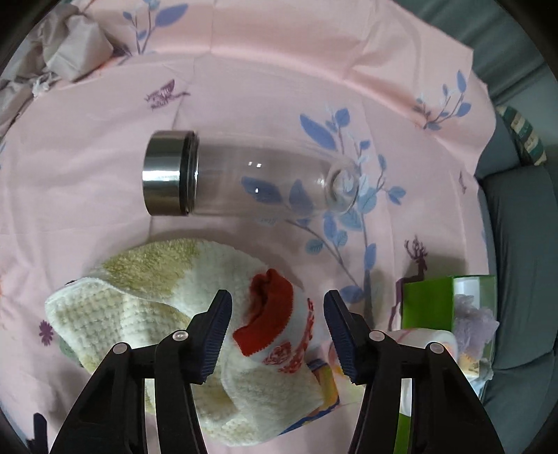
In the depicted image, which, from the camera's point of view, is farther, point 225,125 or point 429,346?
point 225,125

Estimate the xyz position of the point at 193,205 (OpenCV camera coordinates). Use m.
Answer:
(-0.061, -0.024, 0.146)

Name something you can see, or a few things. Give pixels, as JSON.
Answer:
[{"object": "pink sheet", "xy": [265, 52]}, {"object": "clear bottle", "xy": [244, 178]}]

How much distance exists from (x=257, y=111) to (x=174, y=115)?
9.4 centimetres

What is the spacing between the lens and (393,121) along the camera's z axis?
292mm

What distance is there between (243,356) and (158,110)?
0.244 m

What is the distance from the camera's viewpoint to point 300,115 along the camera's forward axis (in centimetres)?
23.2

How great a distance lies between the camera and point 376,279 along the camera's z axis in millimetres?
210

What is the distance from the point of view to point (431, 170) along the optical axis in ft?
0.974

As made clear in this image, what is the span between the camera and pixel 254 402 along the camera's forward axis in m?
0.115

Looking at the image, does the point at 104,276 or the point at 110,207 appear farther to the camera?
the point at 110,207

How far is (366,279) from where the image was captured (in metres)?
0.207

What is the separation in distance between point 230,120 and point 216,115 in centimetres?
1.7

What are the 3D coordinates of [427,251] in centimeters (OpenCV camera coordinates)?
(21.0, 1.8, 24.7)

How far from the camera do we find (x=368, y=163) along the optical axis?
0.793ft

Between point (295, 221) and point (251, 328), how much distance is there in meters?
0.110

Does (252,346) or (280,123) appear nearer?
(252,346)

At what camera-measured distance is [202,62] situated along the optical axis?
0.213 metres
